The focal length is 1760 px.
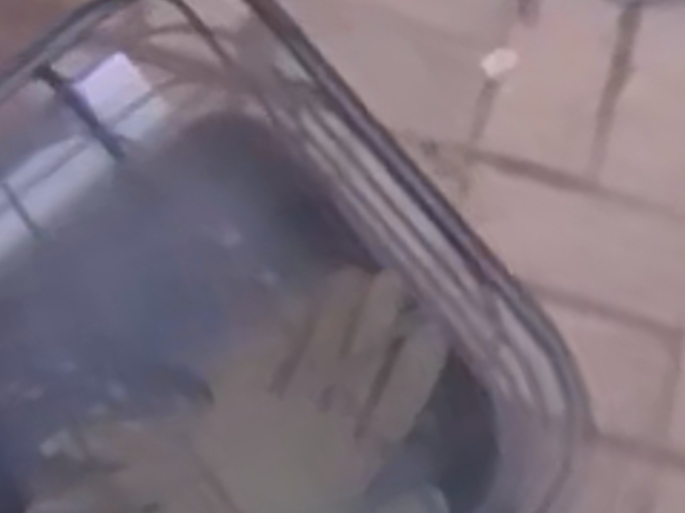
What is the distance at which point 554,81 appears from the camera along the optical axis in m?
1.507

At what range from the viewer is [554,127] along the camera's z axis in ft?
4.909

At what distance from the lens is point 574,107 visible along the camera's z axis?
1500 mm

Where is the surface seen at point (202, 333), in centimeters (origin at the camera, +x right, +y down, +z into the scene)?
(-7.0, 3.9, 89.1)

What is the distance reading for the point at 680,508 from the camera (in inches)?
56.17

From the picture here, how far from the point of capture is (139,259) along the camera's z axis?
0.919 m

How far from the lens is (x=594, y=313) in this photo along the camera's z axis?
1465 millimetres

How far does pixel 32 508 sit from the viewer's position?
0.865 meters

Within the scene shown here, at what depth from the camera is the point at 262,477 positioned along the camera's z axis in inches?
32.83

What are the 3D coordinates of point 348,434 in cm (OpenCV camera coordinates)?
(0.2, 8.1, 82.1)

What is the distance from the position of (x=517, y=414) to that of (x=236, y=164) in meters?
0.223

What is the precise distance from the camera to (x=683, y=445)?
1.443m

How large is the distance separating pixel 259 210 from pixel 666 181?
25.74 inches

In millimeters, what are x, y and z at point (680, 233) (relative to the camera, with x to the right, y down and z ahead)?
(266, -18, 1479)
